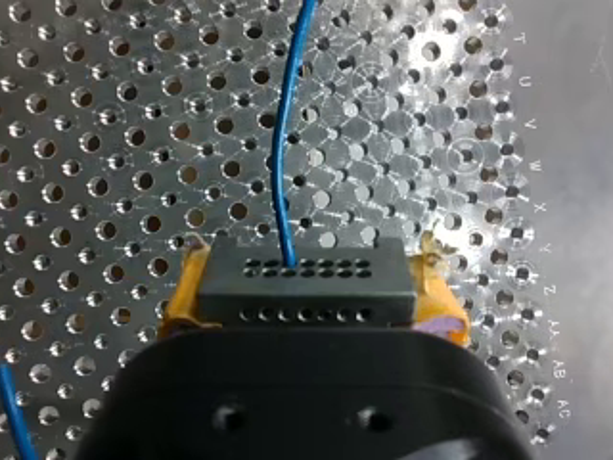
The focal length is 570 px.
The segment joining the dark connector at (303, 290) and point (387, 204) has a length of 18.3 cm.
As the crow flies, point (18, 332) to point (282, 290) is 21.5 cm.
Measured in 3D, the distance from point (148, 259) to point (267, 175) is 7.0 cm.
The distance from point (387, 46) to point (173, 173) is 11.9 cm.
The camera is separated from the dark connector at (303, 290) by 10.8 cm.
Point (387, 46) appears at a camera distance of 28.1 cm.
